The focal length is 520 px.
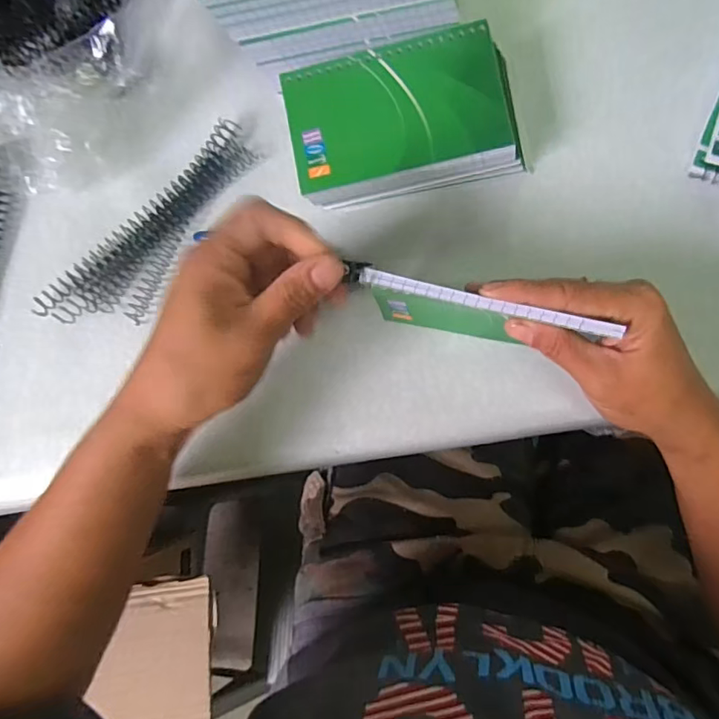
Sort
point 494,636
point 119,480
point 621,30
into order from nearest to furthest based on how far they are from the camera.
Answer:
point 119,480 < point 494,636 < point 621,30

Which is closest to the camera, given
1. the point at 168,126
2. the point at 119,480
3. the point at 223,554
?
the point at 119,480

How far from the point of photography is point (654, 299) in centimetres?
23.5

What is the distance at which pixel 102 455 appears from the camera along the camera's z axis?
10.35 inches

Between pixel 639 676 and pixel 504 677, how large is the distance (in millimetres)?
83

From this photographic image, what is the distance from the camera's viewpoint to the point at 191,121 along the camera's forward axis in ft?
1.274

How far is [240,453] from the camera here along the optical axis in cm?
34.0

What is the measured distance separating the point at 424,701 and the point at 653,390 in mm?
187

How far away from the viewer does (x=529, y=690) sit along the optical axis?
0.250 metres

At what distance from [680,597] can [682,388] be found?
210 mm

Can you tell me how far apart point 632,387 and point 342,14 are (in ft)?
0.866

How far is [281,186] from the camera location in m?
0.367

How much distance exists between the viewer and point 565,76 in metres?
0.333

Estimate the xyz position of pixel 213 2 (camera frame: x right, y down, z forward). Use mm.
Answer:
(-80, -200, 300)

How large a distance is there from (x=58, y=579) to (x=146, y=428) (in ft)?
0.278

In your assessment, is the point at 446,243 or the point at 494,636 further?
the point at 446,243

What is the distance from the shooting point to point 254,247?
0.257 m

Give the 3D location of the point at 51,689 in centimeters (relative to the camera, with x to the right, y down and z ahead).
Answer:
(-15.1, 16.4, 28.5)

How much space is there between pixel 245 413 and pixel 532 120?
26.8 cm

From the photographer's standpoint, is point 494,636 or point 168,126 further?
point 168,126

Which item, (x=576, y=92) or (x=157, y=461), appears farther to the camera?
(x=576, y=92)

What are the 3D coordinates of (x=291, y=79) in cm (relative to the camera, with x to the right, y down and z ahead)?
(-4.0, -17.2, 32.5)

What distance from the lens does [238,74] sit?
387mm
